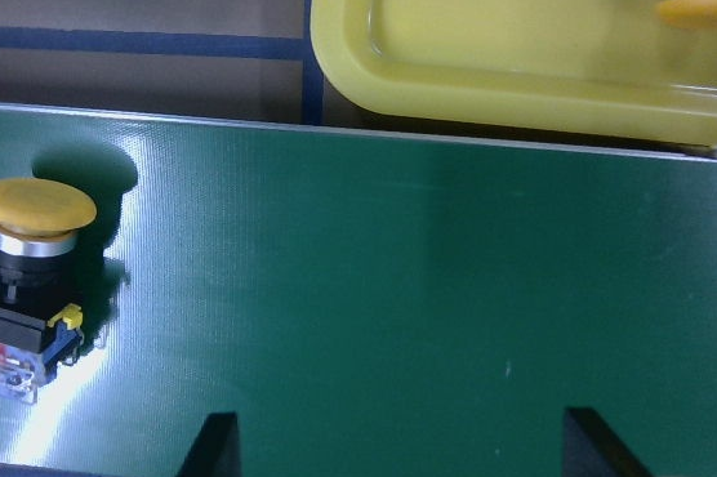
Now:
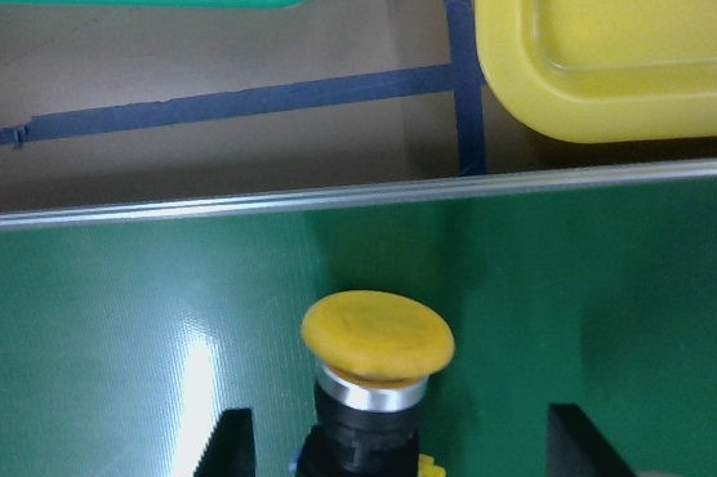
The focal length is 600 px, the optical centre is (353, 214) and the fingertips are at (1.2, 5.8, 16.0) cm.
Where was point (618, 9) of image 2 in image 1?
[432, 17]
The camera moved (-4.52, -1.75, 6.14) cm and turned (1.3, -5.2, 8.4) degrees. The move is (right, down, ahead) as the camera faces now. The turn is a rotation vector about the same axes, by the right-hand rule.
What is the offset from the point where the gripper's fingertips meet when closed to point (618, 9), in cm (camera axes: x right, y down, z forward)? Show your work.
Same point in image 1: (432, 17)
Lens distortion: small
Corrected for the turn = (432, 17) rotated by (-1.3, 5.2, -8.4) degrees = (458, 16)
Parallax in x = 458 - 618 = -160 px
Pixels from centre = 458 - 353 = 105 px
Depth = (focal length * move right - pixels from centre * move ahead) / parallax = (600 * (-4.52) - 105 * 6.14) / (-160) = (-2712 - 644.7) / (-160) = -3356.7 / (-160) = 21.0 cm
Right of the camera = (x - centre x) * depth / focal length = (618 - 353) * 21.0 / 600 = 9.3 cm
Down from the camera = (y - centre y) * depth / focal length = (9 - 214) * 21.0 / 600 = -7.2 cm
Offset = (right, down, depth) - fingertips = (9.3, -7.2, 21.0) - (1.2, 5.8, 16.0) = (8.1, -13.0, 5.0) cm
Would the fingertips close on that exact spot? no
